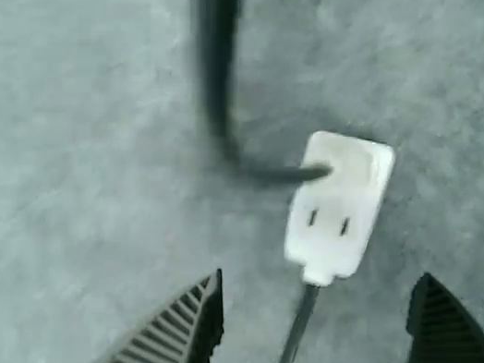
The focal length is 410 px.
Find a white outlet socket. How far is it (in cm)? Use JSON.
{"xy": [338, 211], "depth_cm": 14.9}
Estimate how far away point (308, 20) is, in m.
0.169
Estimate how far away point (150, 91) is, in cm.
19.4
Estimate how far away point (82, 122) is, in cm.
20.7
